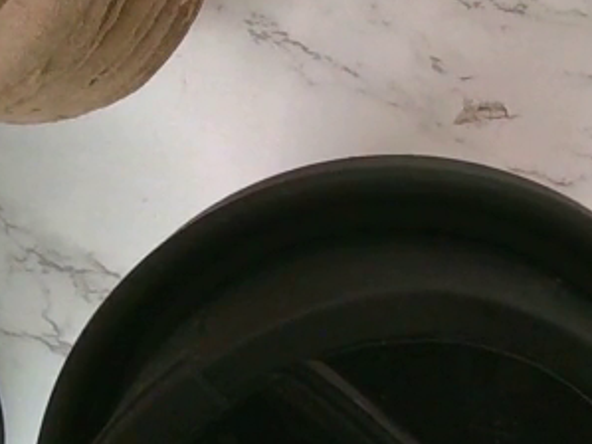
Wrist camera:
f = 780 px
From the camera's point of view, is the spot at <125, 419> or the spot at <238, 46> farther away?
the spot at <238, 46>

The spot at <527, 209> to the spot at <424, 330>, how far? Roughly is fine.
0.02 m

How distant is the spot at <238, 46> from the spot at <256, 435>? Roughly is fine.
0.13 m

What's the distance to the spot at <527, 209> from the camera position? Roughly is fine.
0.09 m

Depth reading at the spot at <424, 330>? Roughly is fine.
0.07 m

